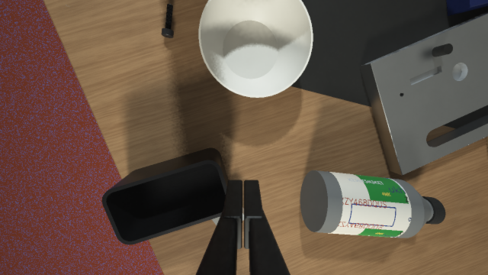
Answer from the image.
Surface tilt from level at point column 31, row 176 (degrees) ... 0 degrees
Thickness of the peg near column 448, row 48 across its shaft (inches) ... 0.4 inches
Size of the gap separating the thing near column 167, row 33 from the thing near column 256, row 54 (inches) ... 1.5 inches
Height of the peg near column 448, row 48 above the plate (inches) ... 0.5 inches
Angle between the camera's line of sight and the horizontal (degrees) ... 79 degrees
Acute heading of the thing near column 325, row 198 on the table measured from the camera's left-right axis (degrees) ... 8 degrees
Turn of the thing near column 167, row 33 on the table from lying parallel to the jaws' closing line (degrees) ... 82 degrees
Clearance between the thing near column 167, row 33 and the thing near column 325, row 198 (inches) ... 7.9 inches
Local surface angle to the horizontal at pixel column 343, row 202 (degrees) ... 23 degrees
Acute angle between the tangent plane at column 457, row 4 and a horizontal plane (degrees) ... 90 degrees
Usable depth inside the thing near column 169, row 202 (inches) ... 2.0 inches
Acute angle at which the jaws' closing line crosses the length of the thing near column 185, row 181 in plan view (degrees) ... 16 degrees
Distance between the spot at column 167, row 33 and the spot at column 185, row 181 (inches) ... 6.0 inches
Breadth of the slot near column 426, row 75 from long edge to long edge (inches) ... 0.3 inches
